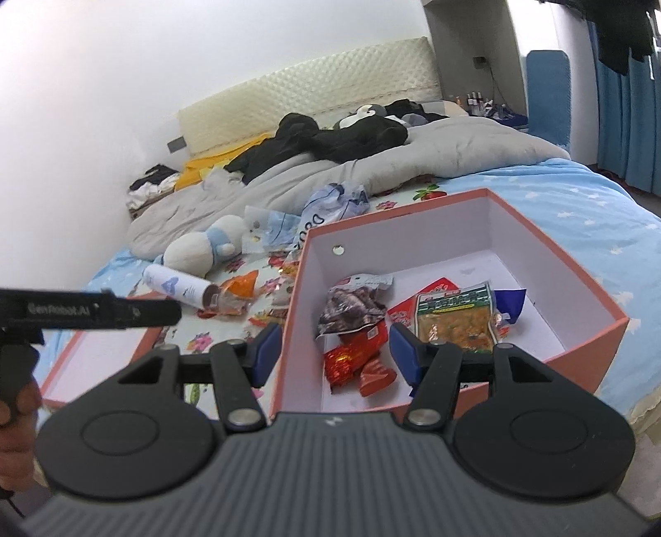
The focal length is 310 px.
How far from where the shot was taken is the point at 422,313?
36.1 centimetres

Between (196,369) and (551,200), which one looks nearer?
(196,369)

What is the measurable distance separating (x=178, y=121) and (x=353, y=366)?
2280mm

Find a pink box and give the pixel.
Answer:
[595, 339]

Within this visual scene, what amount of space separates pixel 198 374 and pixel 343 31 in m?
2.208

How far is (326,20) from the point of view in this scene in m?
1.616

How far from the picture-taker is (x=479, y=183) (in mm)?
715

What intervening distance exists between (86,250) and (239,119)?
130.4cm

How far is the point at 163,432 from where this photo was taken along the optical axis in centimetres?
4.6

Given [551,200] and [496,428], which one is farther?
[551,200]

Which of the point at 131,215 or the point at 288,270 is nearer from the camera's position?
the point at 288,270

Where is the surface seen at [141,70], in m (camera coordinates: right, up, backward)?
(-1.499, 1.435, -1.690)

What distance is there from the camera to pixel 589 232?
1.406ft

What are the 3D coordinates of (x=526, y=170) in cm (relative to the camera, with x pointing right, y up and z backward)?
(51.3, 22.9, -68.8)

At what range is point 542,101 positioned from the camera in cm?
127.9

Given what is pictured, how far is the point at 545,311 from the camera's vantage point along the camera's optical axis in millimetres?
318

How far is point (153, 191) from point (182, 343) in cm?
171.9

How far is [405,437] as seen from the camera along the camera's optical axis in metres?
0.050
